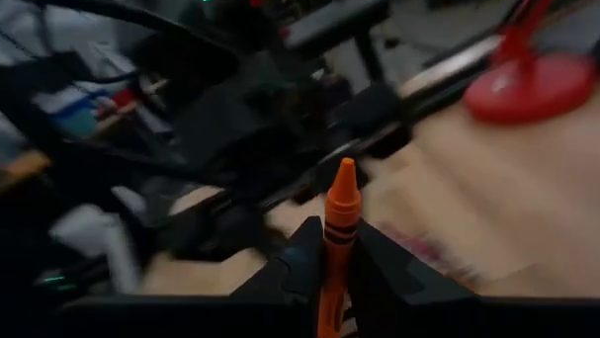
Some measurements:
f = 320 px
depth reading for the orange crayon at (337, 239): 8.5 centimetres.
depth reading for the point at (205, 106): 18.2 centimetres.
depth reading for the point at (550, 217): 28.5 centimetres.
depth reading for the point at (542, 180): 32.2 centimetres.
depth reading for the point at (159, 263): 54.6 centimetres.
depth reading for the point at (560, 198): 29.7 centimetres.
